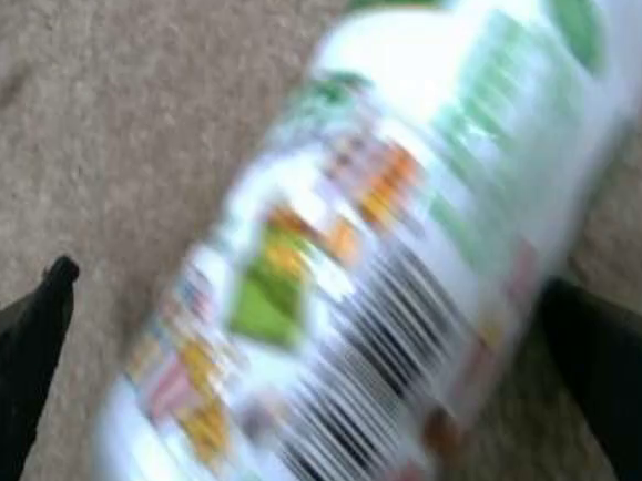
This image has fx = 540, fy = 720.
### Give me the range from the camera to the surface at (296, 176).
About 0.09 m.

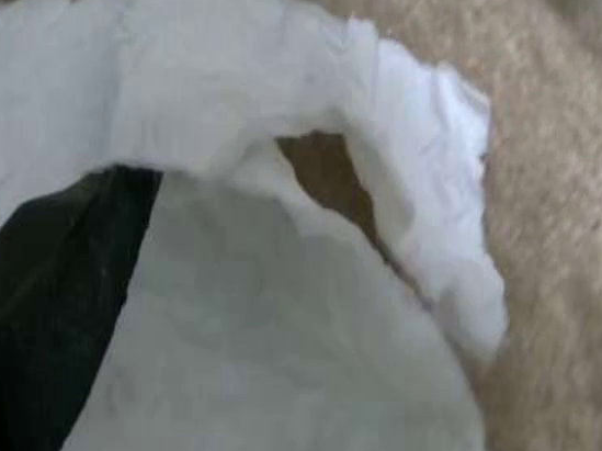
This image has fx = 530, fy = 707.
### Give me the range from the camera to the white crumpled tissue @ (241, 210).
About 0.13 m.

